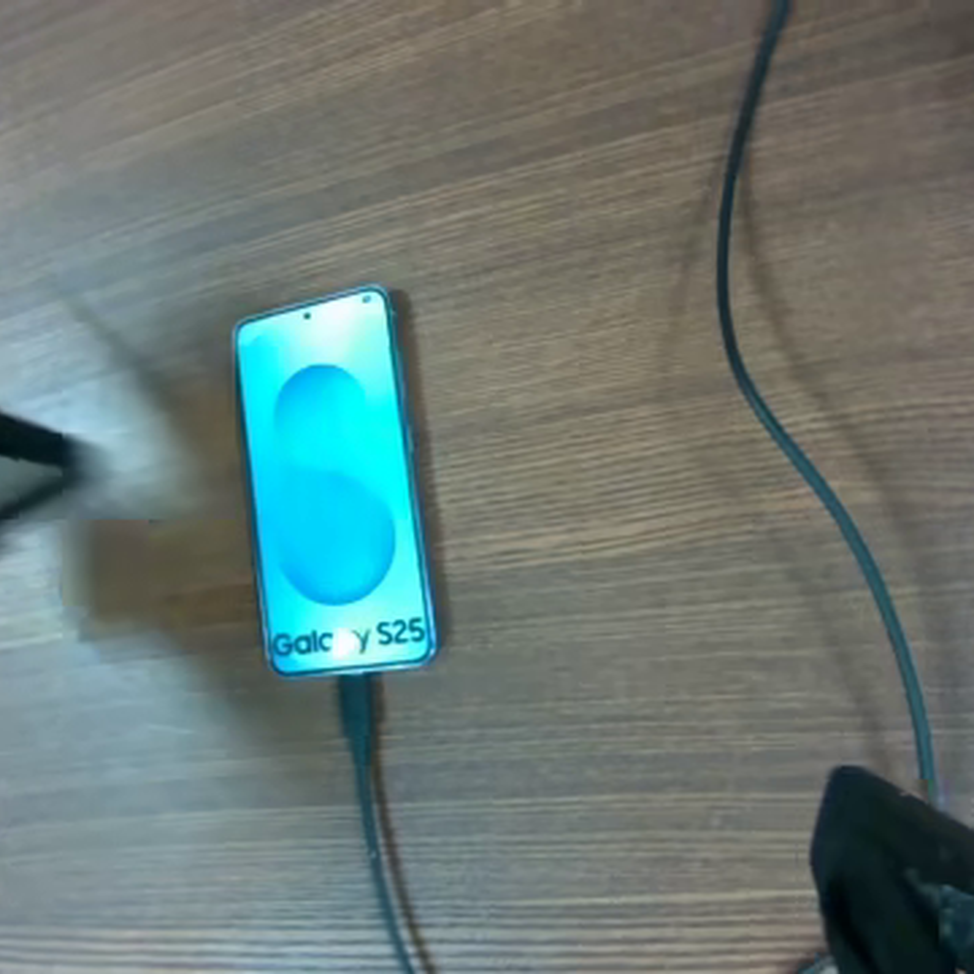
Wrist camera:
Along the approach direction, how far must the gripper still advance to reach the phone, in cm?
25.1 centimeters.
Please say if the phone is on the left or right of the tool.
Left.
